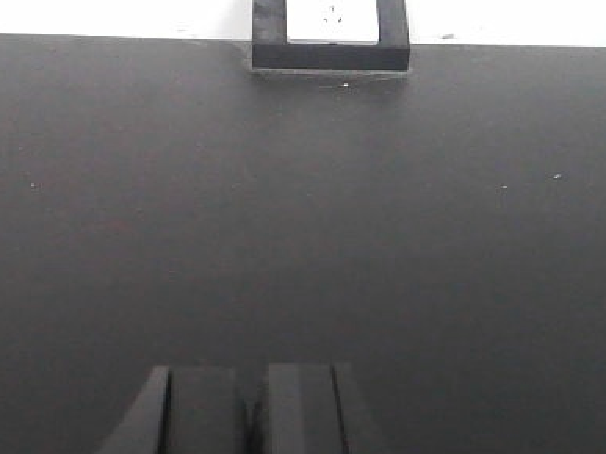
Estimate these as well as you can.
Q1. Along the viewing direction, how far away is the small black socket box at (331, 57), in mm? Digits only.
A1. 713

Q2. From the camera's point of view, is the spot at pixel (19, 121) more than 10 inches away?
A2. Yes

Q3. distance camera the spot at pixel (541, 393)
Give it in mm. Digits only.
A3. 346

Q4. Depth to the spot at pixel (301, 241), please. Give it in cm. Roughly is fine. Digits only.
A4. 44

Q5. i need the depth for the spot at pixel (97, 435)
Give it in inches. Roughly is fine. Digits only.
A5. 12

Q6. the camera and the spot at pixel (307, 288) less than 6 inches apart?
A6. No

